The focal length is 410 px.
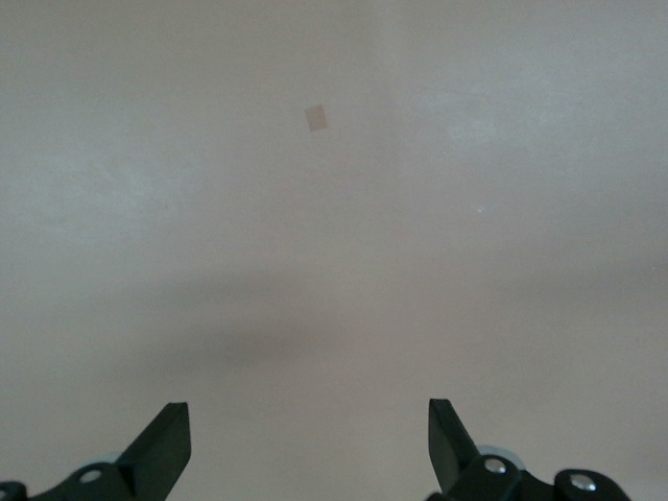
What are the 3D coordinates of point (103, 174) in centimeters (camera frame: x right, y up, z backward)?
(-30.8, 10.6, -53.0)

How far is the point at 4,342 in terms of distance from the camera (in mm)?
579

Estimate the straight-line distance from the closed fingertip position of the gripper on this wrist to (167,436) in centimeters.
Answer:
5.6

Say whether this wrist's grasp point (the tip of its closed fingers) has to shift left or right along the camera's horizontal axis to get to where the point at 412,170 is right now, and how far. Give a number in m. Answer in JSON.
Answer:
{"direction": "right", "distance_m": 0.107}

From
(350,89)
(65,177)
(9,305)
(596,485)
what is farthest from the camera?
(9,305)

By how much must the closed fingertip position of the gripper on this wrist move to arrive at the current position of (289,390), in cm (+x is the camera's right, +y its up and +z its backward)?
(-5.8, -13.3, -41.5)

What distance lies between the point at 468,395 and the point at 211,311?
1.244 feet

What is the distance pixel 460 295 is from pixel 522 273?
85 mm

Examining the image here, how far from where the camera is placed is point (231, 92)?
50.6 cm

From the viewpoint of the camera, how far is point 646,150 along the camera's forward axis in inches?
19.69

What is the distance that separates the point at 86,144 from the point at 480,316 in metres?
0.57

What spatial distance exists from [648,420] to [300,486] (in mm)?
511

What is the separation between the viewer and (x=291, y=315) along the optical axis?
558mm

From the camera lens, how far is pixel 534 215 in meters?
0.52

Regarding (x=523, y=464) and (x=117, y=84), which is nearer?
(x=117, y=84)

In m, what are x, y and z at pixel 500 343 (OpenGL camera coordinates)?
(0.225, -0.122, -0.554)

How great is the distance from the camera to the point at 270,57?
497 mm

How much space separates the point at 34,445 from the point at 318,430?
43.3 centimetres

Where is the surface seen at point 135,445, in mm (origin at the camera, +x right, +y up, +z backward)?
(-60, -56, -119)

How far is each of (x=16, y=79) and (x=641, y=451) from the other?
3.235 ft

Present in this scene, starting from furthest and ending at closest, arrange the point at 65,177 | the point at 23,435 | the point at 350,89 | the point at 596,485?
the point at 23,435 → the point at 65,177 → the point at 350,89 → the point at 596,485

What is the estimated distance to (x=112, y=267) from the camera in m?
0.55

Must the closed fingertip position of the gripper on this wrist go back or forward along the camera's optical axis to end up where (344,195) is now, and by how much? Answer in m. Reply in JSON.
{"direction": "forward", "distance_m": 0.361}

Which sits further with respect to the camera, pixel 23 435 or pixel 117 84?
pixel 23 435

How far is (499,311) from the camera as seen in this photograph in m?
0.55

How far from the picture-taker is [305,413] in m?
0.58

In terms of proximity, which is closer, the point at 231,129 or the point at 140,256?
the point at 231,129
